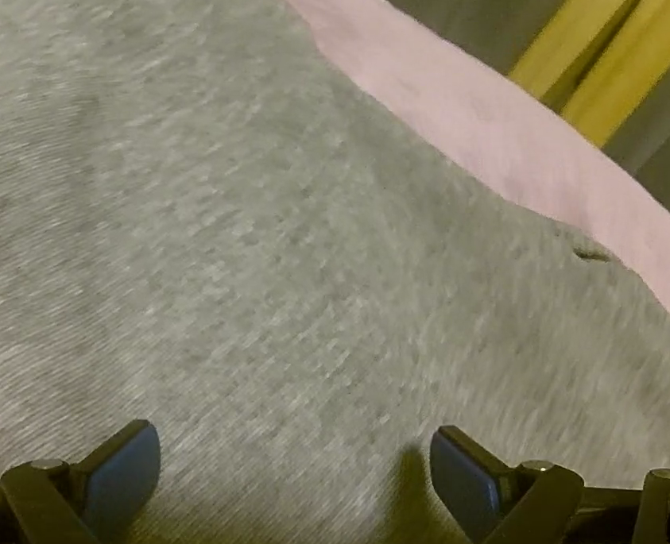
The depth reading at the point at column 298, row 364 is 181 millimeters.
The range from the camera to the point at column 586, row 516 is 88 millimeters.
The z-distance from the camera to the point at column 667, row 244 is 384 millimeters.
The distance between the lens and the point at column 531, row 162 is 354 millimeters.
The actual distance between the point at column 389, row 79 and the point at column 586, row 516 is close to 296 millimeters.
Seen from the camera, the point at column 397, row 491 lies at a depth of 172 millimeters.
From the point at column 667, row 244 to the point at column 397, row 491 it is 319 millimeters.
